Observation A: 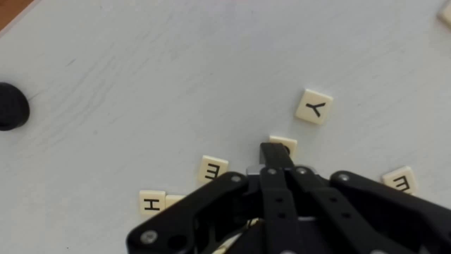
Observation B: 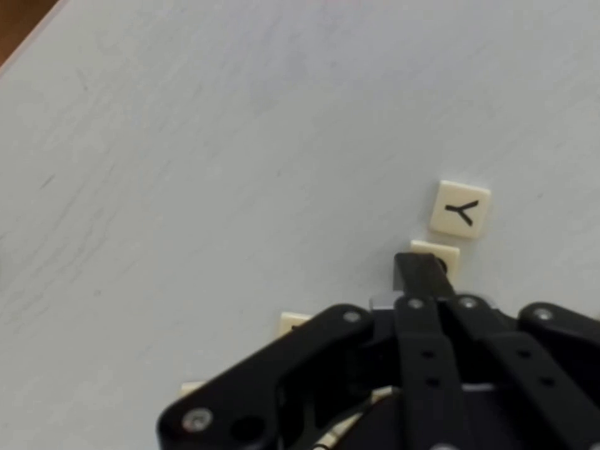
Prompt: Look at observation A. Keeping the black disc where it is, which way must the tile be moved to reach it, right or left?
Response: left

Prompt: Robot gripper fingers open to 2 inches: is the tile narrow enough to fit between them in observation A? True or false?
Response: true

